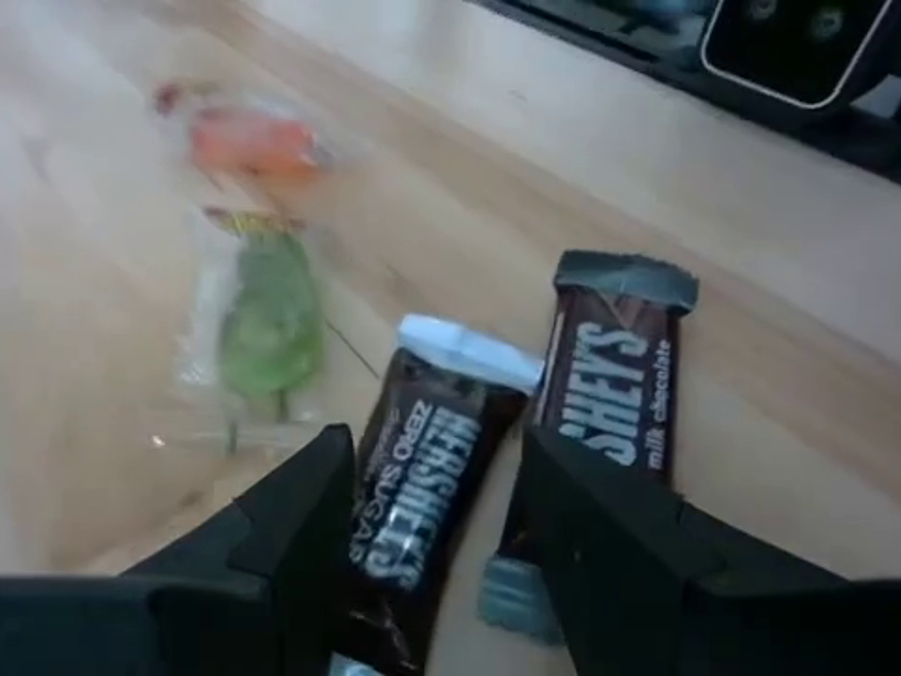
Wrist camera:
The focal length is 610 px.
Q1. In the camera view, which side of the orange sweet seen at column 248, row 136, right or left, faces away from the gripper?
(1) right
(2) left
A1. 2

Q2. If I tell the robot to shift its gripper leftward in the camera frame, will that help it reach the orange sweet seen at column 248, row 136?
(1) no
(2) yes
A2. 2

